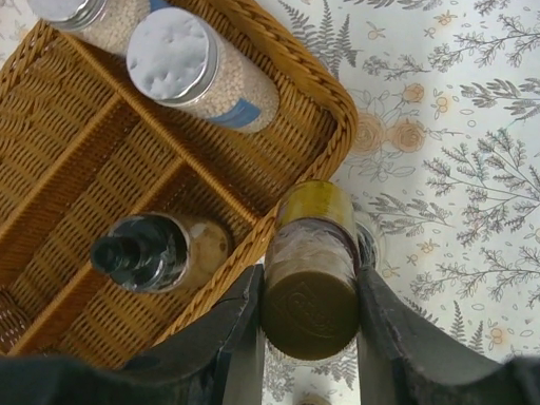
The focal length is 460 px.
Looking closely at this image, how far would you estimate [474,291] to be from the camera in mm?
379

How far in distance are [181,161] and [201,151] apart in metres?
0.04

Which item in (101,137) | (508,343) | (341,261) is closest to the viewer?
(341,261)

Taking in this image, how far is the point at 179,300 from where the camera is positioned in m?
0.45

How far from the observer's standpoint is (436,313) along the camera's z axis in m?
0.39

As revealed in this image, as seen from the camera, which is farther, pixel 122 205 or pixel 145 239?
pixel 122 205

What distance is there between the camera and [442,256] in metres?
0.39

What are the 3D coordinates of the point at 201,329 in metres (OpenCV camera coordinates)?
(-0.013, 0.025, 0.091)

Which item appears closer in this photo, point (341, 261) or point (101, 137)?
point (341, 261)

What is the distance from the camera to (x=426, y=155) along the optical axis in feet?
1.29

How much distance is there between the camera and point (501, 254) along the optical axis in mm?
373

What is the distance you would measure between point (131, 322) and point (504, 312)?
0.35m

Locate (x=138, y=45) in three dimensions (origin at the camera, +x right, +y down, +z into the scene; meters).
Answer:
(-0.081, -0.097, 0.294)

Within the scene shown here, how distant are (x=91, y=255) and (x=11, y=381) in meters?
0.29

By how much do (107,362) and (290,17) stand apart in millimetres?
382

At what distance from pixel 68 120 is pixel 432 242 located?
384mm

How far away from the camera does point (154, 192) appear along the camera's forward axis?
403mm

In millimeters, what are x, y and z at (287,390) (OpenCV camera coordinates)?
(17, 177, 426)

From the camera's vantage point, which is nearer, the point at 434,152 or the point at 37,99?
the point at 434,152

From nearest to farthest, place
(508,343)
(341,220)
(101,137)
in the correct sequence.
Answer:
(341,220) → (508,343) → (101,137)

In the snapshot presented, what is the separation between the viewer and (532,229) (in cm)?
36.7

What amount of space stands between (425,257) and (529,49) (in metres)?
0.20

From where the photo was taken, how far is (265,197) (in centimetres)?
42.9
